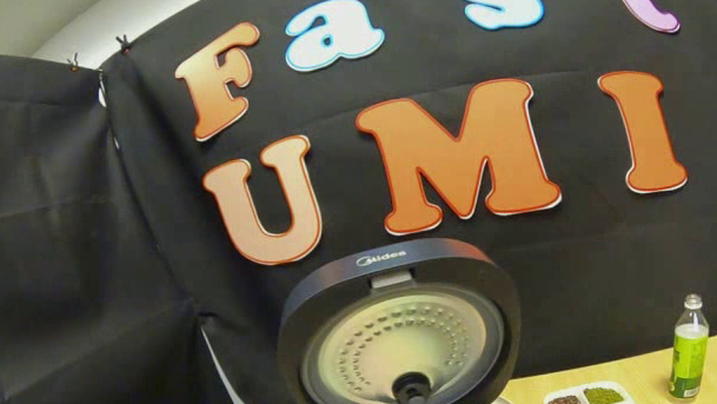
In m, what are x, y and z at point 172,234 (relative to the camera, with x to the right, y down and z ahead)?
(-0.534, 0.083, 0.992)

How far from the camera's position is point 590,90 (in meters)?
0.635

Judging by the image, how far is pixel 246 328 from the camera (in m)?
1.006

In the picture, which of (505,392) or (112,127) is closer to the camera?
(505,392)

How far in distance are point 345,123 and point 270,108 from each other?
0.202 m

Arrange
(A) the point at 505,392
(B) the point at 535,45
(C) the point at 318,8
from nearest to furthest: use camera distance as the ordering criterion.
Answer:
(A) the point at 505,392 < (B) the point at 535,45 < (C) the point at 318,8

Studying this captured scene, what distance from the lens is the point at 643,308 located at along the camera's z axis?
58.6 cm

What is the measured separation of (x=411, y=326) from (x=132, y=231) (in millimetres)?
923

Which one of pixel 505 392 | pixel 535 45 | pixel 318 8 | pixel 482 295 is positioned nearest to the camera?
pixel 482 295

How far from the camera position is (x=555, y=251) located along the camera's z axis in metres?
0.660

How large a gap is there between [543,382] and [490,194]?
435 millimetres

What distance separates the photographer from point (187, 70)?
0.966 meters

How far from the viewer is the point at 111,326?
706 millimetres

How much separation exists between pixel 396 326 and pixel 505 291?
0.341 feet

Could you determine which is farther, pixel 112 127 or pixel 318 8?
pixel 112 127

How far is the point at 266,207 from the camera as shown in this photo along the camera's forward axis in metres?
0.884

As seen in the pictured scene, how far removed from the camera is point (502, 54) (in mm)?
698

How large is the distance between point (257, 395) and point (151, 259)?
1.882 ft

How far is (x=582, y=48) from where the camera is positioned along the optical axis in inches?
25.26

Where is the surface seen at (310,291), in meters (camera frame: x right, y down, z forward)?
(-0.039, 0.079, 0.287)

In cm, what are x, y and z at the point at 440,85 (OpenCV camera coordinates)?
(16.4, -28.1, 73.6)

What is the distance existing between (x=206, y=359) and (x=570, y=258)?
3.350ft

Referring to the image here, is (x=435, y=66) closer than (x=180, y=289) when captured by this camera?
Yes
